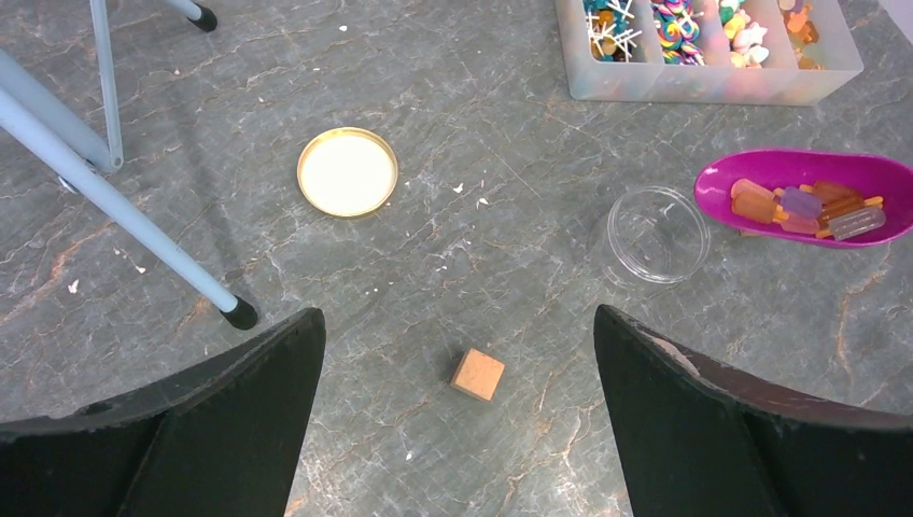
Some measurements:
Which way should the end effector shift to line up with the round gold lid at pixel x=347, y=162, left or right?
Left
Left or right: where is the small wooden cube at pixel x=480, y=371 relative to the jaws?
Right
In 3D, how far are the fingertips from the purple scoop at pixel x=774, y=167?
10.6 inches
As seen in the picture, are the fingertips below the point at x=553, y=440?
No
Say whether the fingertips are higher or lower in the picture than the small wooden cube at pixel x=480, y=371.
Higher
